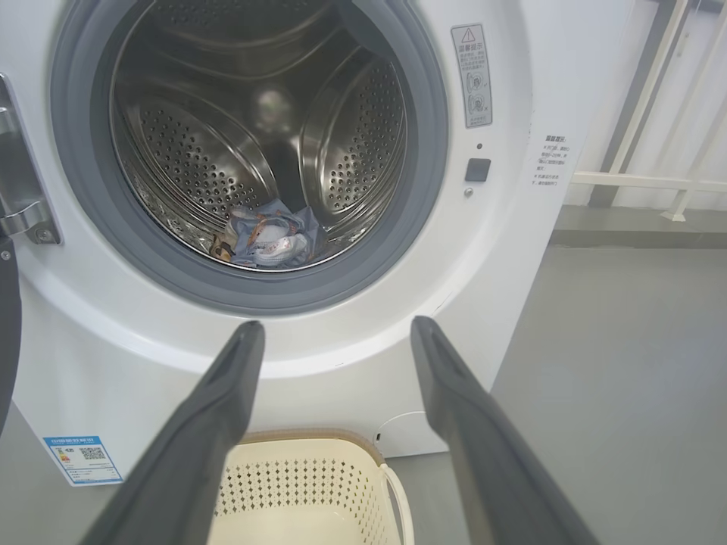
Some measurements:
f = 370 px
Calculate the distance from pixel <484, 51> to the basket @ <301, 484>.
20.9 in.
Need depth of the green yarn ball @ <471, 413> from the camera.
Green yarn ball not found.
